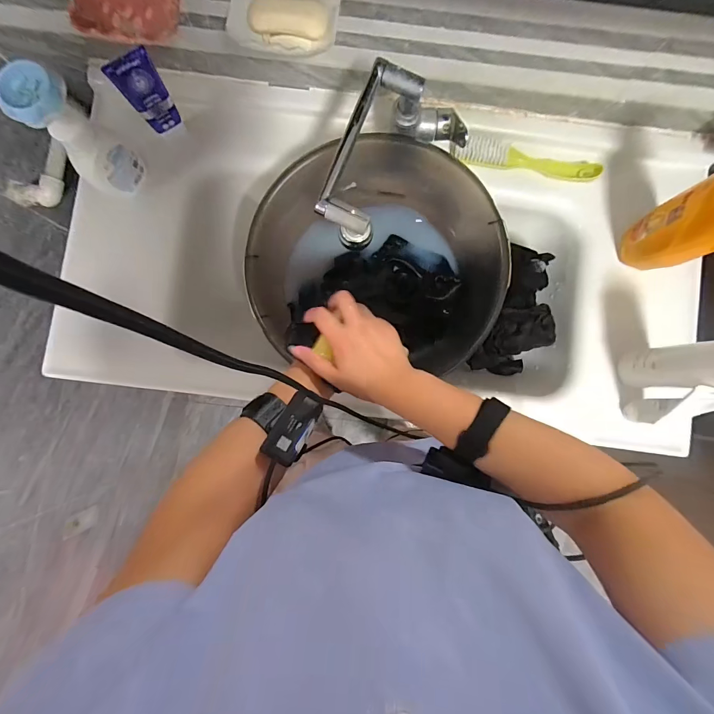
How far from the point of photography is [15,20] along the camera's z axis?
522 millimetres

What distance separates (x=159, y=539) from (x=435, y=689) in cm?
20.6

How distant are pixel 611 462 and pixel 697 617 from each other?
11.9 centimetres

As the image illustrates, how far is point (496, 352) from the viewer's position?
23.96 inches

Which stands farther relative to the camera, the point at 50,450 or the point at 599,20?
the point at 50,450

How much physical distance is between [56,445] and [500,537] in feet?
3.163

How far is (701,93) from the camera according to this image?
488mm

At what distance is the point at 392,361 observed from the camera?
14.87 inches

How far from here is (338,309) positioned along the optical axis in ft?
1.322

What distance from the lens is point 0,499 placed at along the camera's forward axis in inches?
27.78

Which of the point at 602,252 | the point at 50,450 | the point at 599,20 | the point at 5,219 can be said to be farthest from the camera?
the point at 50,450

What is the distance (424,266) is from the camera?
63.0 cm

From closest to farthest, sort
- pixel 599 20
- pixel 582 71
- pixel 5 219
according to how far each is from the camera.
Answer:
pixel 599 20 < pixel 582 71 < pixel 5 219

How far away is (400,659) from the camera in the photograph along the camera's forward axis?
7.16 inches

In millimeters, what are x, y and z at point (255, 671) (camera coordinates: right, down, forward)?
(-49, 152, 174)

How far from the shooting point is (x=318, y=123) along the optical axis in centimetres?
59.6

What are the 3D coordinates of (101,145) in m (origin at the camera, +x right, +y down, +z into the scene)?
(-0.359, -0.296, 0.507)

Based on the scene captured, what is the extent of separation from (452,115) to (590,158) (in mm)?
261

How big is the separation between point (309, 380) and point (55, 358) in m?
0.443

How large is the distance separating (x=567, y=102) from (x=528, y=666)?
0.677 meters

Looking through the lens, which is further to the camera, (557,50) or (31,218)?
(31,218)

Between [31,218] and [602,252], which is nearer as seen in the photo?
[602,252]

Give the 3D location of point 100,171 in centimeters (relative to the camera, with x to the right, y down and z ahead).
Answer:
(-37.3, -27.0, 52.6)
